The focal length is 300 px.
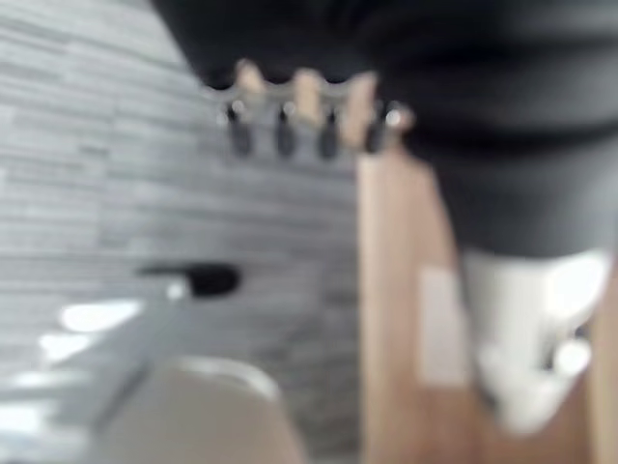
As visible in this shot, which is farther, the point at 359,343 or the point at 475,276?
the point at 359,343

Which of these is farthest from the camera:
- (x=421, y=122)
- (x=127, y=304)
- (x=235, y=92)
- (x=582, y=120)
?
(x=127, y=304)

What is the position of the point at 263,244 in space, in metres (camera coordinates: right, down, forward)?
(-0.107, -0.012, 0.617)

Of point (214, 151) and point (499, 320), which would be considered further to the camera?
point (214, 151)

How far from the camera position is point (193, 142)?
56.1 centimetres

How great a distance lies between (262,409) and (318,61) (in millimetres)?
227

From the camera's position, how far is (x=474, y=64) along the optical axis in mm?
69

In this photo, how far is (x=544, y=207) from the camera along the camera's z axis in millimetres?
88

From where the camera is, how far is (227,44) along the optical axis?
0.09m

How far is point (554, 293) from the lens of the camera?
112 millimetres

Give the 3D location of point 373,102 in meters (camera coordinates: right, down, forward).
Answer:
(0.018, -0.046, 0.094)

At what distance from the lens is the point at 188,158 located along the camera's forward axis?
55.7cm

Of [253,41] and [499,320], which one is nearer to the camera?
[253,41]

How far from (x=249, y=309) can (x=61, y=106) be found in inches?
18.19

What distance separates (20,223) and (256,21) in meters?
0.58

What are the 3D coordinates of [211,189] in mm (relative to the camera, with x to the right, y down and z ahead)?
(-195, -113, 571)

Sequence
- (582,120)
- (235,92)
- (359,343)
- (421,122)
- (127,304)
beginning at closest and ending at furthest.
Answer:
(582,120)
(421,122)
(235,92)
(127,304)
(359,343)

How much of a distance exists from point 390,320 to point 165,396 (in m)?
0.50

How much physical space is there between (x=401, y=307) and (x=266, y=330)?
29.6 centimetres

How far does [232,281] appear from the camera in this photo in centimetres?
58.7

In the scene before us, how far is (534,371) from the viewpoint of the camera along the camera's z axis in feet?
0.47

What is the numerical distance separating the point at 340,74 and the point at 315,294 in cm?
59.0

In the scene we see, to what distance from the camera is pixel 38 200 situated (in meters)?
0.47
